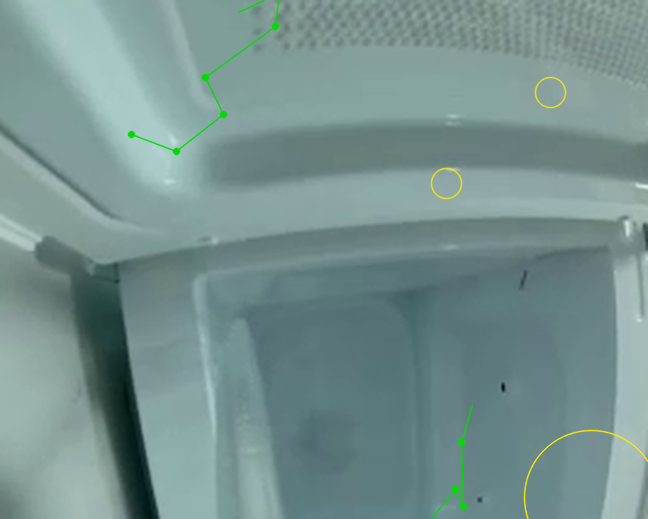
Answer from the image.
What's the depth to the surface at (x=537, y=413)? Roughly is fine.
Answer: 211 millimeters
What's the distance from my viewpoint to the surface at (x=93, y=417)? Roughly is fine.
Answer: 120 millimeters
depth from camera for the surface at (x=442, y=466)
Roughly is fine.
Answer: 348 millimeters
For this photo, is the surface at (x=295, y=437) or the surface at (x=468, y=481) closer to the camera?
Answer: The surface at (x=468, y=481)
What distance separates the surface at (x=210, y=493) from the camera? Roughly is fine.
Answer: 119 millimeters
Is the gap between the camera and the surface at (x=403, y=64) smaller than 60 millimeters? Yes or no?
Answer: No
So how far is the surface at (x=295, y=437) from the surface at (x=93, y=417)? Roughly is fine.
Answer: 278 millimeters
